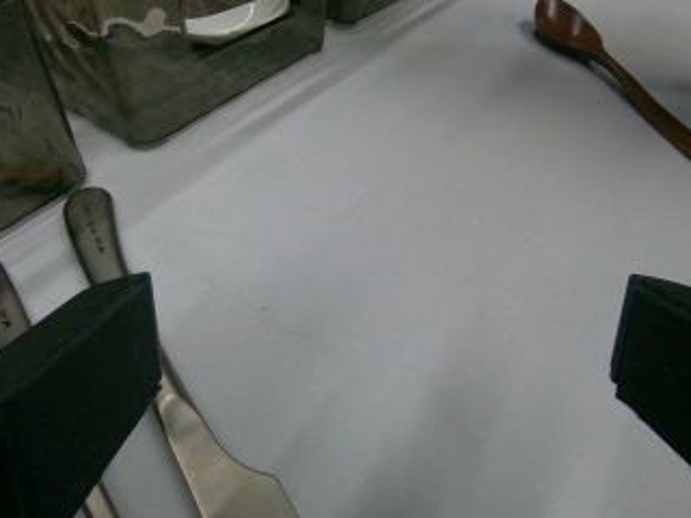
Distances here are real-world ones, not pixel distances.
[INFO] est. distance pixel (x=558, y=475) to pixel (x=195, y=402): 4 inches
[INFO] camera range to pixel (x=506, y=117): 11 inches
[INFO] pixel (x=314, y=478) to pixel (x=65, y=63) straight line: 8 inches
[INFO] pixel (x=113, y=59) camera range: 7 inches
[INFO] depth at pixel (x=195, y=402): 6 inches
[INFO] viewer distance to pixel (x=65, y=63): 8 inches
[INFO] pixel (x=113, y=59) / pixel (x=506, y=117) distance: 8 inches
